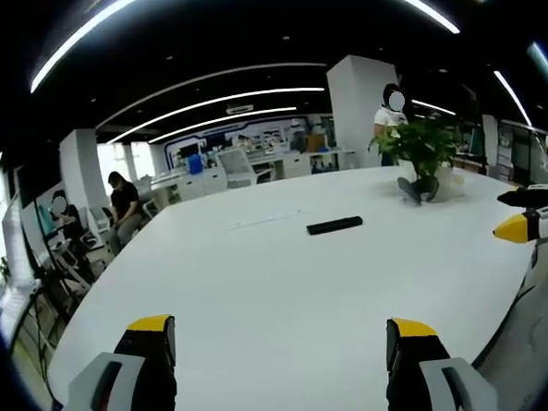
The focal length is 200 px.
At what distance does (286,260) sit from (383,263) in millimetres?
193

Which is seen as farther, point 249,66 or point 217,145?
point 217,145

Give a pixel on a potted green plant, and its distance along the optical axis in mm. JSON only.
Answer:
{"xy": [421, 151], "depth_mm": 539}

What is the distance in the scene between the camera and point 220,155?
82.66 inches

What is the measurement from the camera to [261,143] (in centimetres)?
450.1

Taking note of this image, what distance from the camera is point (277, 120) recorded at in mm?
4649

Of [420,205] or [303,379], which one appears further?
[420,205]

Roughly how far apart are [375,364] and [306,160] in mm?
2747

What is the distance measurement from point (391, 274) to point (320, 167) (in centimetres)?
343.0

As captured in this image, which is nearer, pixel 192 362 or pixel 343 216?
pixel 192 362

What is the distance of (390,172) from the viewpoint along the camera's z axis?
3.315ft

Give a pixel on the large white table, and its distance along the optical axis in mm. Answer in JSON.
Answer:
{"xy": [255, 298], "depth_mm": 293}

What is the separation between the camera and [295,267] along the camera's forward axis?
35.8cm

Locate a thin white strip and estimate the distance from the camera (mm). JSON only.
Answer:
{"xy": [266, 219], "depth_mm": 611}

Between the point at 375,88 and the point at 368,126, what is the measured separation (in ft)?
2.288

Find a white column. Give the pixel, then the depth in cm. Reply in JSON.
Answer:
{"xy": [355, 100], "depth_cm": 250.8}

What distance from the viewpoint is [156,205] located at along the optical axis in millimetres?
2324

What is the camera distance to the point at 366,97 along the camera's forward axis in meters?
2.384

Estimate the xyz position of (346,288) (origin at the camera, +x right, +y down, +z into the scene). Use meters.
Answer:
(0.115, 0.131, 0.276)

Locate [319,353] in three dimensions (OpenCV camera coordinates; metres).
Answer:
(0.052, 0.175, 0.179)

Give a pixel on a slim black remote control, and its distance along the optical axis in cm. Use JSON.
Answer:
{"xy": [334, 225], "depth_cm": 47.6}

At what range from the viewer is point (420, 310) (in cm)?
18.8
